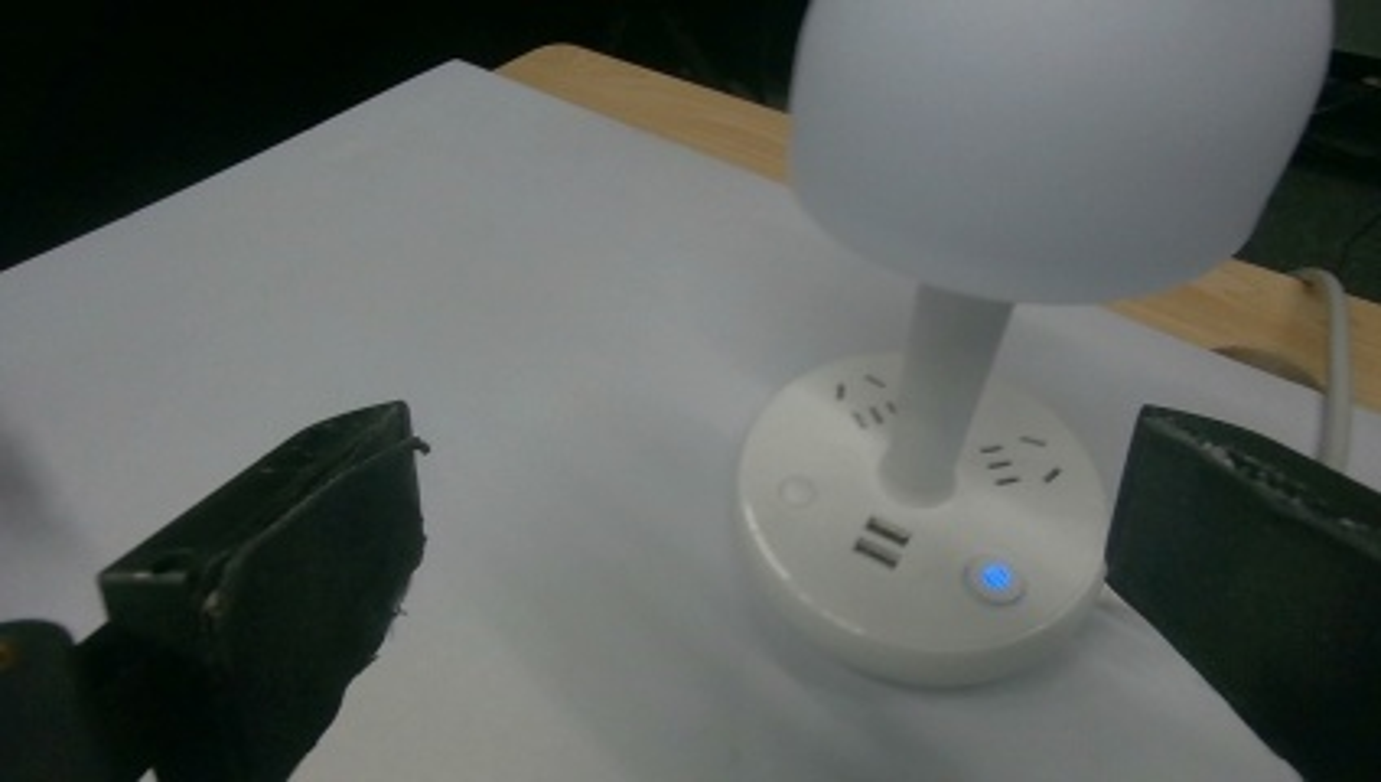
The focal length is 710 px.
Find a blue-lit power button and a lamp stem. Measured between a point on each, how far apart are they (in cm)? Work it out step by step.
Blue-lit power button: pixel (995, 581), depth ≈ 20.1 cm
Lamp stem: pixel (955, 320), depth ≈ 16.9 cm
Gap in the image plane ≈ 7.5 cm
Depth gap = 20.1 − 16.9 = 3.2 cm
Straight-line distance = √(gap in the image plane² + depth gap²) = √(7.5² + 3.2²) = 8.2 cm
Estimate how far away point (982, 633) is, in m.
0.193
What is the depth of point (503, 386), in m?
0.309
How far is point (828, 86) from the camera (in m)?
0.123
